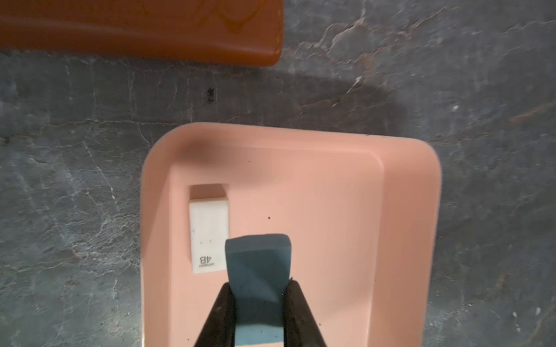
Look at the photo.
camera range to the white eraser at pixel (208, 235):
0.136 meters.
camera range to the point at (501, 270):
0.268 meters.
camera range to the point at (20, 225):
0.112 meters.
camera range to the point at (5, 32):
0.086 meters.
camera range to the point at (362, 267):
0.193 meters.
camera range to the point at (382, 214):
0.191 meters.
